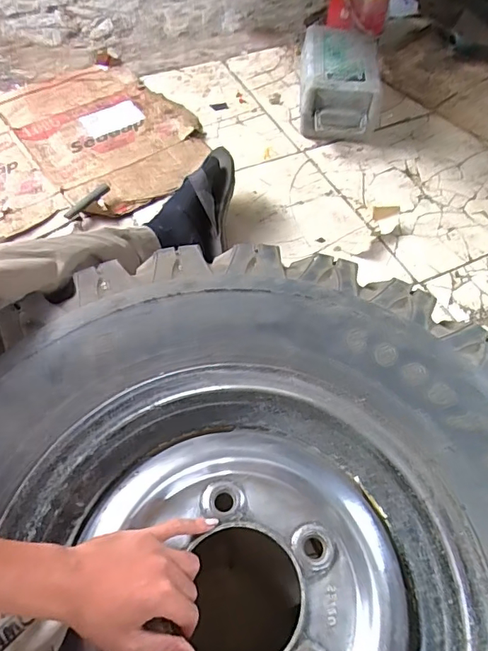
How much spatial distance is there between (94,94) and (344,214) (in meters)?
0.599

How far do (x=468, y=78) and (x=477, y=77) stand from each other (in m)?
0.018

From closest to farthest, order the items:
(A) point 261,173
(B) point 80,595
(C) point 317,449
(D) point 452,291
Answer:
(B) point 80,595
(C) point 317,449
(D) point 452,291
(A) point 261,173

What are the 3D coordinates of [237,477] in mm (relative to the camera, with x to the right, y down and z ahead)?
(-7, 157, 489)

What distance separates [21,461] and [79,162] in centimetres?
67.1

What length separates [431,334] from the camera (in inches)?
20.46

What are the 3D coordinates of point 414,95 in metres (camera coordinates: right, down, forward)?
(0.371, -0.499, 1.034)

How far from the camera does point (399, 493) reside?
1.623 ft

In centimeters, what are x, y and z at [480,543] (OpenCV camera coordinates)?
(21.6, 19.9, 43.4)

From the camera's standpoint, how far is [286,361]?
1.722 ft

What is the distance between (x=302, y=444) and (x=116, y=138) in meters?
0.748

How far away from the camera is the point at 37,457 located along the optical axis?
1.517 ft

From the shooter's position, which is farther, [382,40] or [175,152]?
[382,40]

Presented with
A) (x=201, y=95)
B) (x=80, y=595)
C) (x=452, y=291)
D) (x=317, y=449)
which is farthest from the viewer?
(x=201, y=95)

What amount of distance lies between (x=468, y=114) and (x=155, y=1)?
0.776m

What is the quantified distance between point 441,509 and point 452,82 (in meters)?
0.961

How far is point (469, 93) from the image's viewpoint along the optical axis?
1042 mm

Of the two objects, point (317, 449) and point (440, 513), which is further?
point (317, 449)

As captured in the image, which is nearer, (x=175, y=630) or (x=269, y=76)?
(x=175, y=630)

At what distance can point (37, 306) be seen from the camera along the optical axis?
1.797 feet

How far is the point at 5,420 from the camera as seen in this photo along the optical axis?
460mm

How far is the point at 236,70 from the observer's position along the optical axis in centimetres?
107.3

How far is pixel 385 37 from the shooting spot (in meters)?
1.104
